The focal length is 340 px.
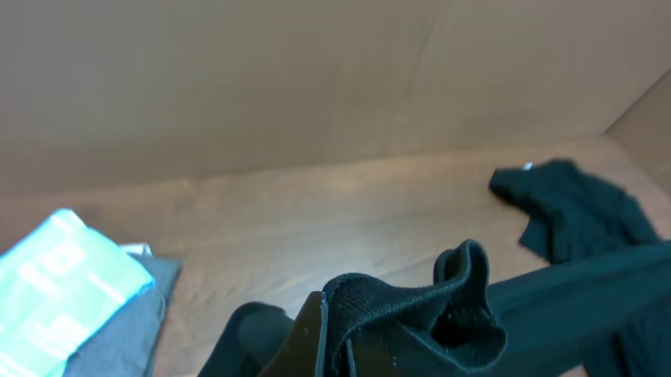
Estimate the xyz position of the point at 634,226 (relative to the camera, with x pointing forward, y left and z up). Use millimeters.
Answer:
(726, -643, -80)

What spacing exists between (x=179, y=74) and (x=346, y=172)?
39.1cm

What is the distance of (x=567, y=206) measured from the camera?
748 millimetres

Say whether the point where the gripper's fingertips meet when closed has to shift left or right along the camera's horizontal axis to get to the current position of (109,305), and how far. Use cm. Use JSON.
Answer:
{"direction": "left", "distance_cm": 31.3}

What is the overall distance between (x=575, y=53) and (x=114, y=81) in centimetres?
82.6

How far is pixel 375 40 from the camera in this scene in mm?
539

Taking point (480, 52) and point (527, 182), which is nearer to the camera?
point (480, 52)

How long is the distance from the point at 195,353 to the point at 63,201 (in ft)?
1.302

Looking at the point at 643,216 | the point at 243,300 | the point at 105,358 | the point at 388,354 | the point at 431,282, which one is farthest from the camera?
the point at 643,216

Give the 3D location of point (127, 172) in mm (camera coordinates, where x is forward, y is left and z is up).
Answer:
(647, 401, 33)

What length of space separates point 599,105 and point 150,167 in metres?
1.040

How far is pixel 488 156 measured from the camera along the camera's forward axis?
861 millimetres

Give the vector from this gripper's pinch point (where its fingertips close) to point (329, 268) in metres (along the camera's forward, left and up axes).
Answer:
(0.530, 0.012, -0.112)

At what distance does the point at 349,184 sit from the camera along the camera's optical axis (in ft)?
2.455

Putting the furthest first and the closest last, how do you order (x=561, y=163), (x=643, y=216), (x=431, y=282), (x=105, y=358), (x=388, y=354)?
(x=561, y=163), (x=643, y=216), (x=431, y=282), (x=105, y=358), (x=388, y=354)

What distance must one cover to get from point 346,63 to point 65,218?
50.0cm

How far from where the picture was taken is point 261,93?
57.0 cm

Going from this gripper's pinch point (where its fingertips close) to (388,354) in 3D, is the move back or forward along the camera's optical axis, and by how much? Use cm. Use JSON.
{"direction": "back", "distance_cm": 3.4}

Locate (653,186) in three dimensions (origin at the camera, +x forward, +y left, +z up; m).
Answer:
(0.843, -0.793, 0.006)

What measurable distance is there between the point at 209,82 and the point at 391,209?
0.426 meters

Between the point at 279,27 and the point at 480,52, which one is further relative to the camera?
the point at 480,52

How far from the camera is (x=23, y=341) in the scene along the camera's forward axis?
1.370 ft

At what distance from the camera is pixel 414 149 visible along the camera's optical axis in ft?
2.653

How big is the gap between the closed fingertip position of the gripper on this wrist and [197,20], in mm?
473

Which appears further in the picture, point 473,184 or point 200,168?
point 473,184

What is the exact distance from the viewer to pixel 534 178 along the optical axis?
0.807 m

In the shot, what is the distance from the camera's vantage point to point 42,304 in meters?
0.441
